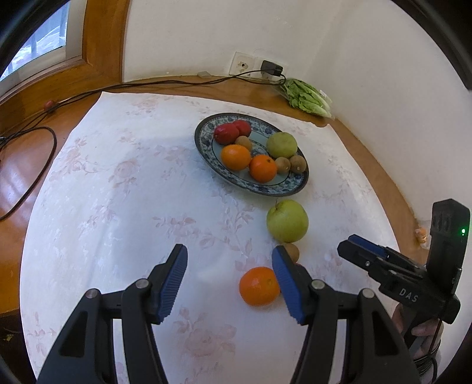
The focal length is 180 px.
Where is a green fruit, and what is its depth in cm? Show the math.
Pixel: (287, 219)
Endpoints: (268, 231), (306, 212)
Size in the image = √((306 - 268)² + (231 - 212)²) = 42 px
True size ≈ 4.3 cm
Depth = focal length · true size / size in the image = 180 · 4.3 / 42 = 18.4 cm
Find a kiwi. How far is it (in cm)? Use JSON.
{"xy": [297, 162], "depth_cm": 24.2}
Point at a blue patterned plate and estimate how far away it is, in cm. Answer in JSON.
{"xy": [292, 183], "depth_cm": 24.3}
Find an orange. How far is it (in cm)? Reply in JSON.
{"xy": [259, 288], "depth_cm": 13.0}
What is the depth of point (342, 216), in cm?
25.4
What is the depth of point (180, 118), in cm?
27.3
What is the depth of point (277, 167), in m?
0.222
